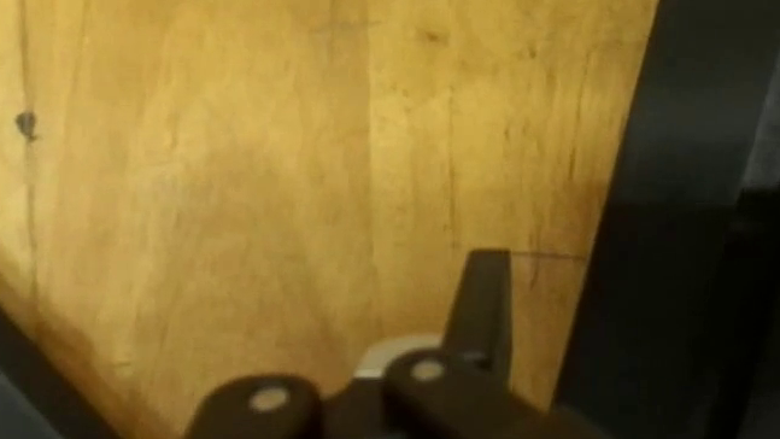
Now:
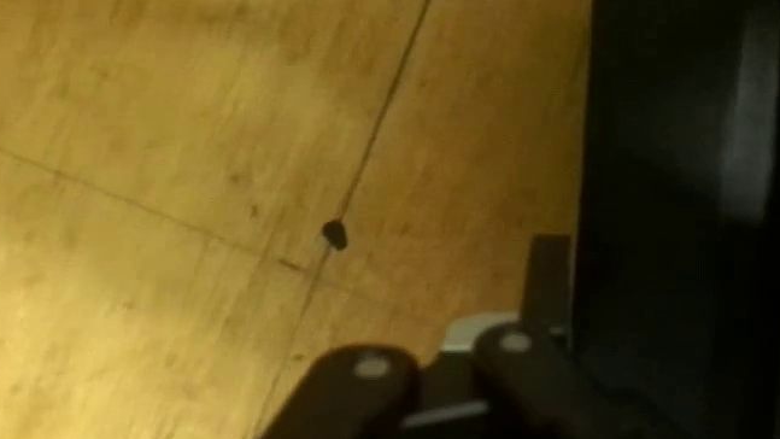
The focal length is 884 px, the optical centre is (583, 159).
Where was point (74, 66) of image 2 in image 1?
out of view
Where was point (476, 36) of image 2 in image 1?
out of view
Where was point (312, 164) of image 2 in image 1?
out of view
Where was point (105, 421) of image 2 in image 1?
out of view
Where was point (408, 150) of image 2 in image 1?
out of view
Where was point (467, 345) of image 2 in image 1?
on the gripper
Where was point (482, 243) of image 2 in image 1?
out of view
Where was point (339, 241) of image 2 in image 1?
out of view
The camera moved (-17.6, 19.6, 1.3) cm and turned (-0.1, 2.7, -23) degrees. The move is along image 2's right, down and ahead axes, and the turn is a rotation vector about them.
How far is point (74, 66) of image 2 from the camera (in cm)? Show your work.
Same point in image 1: out of view, so can't triangulate
Estimated depth ≈ 19.0 cm
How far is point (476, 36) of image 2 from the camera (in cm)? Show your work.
Same point in image 1: out of view, so can't triangulate
Estimated depth ≈ 19.0 cm
